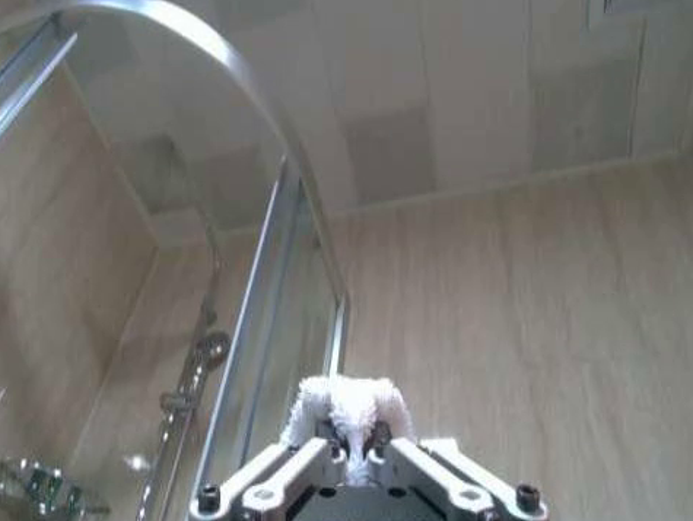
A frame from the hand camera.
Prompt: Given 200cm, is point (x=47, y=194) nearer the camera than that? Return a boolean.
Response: true

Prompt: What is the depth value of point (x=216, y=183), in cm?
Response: Its depth is about 178.0cm.

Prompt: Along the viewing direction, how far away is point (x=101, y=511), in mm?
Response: Approximately 1299mm.

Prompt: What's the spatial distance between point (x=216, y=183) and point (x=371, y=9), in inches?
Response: Roughly 29.5in.

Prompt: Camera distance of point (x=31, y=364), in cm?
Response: 136.5cm or so.

